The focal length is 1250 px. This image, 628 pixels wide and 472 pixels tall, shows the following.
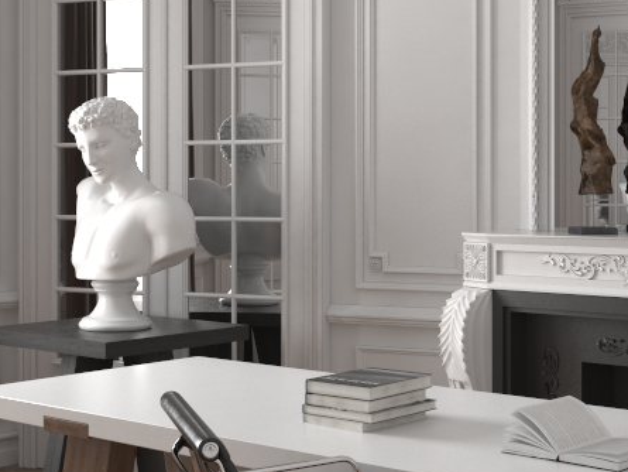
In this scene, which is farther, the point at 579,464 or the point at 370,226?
the point at 370,226

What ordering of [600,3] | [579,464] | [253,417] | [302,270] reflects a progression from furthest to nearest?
[302,270] > [600,3] > [253,417] > [579,464]

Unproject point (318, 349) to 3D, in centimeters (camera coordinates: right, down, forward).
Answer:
(2, 47, 523)

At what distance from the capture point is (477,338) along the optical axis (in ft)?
14.8

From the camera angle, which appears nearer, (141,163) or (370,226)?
(370,226)

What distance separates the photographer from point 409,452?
266cm

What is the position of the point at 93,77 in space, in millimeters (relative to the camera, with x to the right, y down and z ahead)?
(-1006, -727, 5694)

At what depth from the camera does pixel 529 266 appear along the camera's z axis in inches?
175

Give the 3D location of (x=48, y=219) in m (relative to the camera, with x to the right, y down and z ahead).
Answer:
(-1.23, -0.08, 5.82)

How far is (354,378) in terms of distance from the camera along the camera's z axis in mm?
3004

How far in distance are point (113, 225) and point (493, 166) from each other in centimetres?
152

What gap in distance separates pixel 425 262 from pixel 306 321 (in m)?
0.57

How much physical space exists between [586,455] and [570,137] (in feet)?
7.82

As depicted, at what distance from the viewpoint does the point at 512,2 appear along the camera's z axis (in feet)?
16.1

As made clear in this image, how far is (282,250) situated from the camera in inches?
209

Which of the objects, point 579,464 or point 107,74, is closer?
point 579,464

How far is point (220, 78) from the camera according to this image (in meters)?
5.41

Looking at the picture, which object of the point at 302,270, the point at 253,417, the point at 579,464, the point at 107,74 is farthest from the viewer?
the point at 107,74

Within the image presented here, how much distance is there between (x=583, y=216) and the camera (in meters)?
4.70

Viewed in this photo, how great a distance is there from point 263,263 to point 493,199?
41.1 inches

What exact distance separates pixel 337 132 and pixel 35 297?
5.52 feet

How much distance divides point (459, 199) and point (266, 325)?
1009mm

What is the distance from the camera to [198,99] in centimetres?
547
